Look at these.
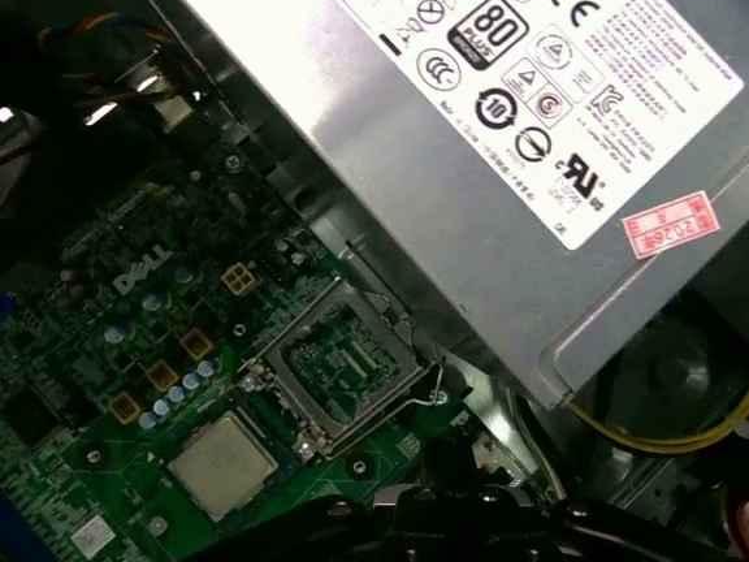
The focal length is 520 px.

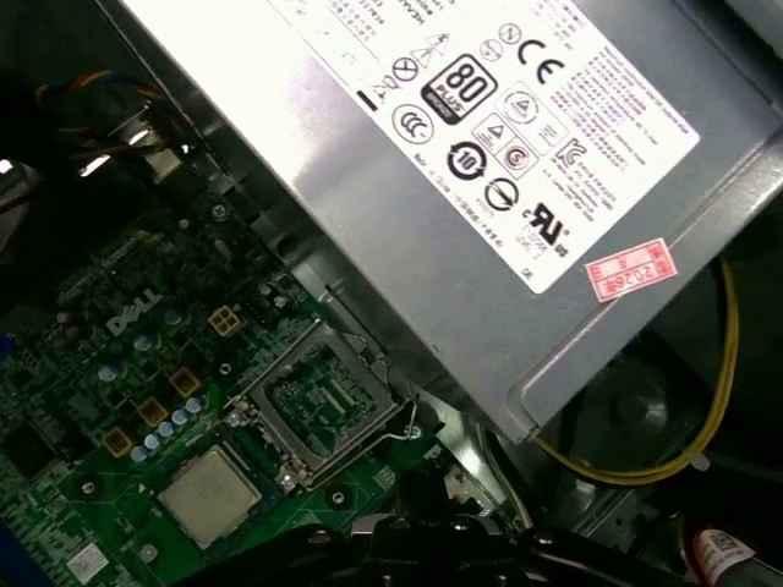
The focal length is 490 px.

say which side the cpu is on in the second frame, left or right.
left
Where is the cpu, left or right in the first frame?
left
